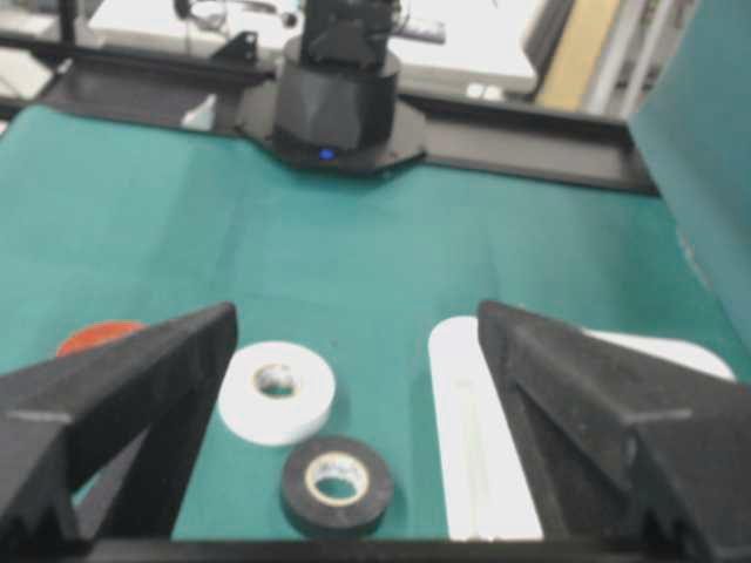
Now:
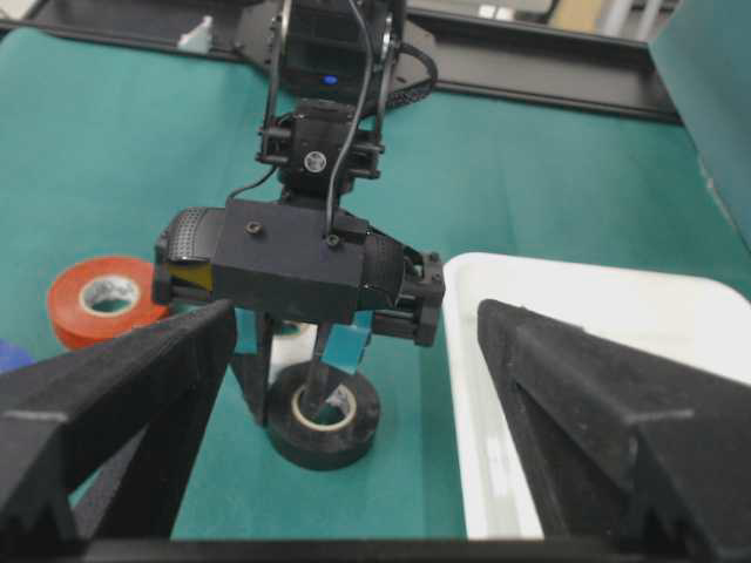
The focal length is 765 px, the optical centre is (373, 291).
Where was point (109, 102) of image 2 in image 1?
[115, 175]
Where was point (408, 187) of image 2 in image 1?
[399, 255]
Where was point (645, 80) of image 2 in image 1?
[626, 155]
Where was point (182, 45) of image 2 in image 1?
[186, 122]
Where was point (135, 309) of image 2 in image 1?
hidden
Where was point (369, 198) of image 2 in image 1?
[361, 266]
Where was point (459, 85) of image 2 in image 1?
[448, 160]
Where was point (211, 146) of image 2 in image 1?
[211, 216]
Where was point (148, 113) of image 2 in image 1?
[151, 185]
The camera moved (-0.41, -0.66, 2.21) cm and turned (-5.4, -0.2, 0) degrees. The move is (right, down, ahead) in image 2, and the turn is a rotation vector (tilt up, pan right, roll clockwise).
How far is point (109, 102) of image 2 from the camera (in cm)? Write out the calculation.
In image 1: (115, 175)
Lens distortion: small
Without the rotation = (115, 175) rotated by (5.4, 0.2, 0) degrees = (113, 100)
Shift in x = 113 - 109 = 4 px, too small to triangulate
Estimated depth ≈ 63.8 cm
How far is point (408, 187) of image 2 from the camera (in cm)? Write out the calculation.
In image 1: (399, 255)
Lens distortion: small
Without the rotation = (399, 255) rotated by (5.4, 0.2, 0) degrees = (402, 182)
Shift in x = 402 - 408 = -6 px, too small to triangulate
Estimated depth ≈ 61.4 cm
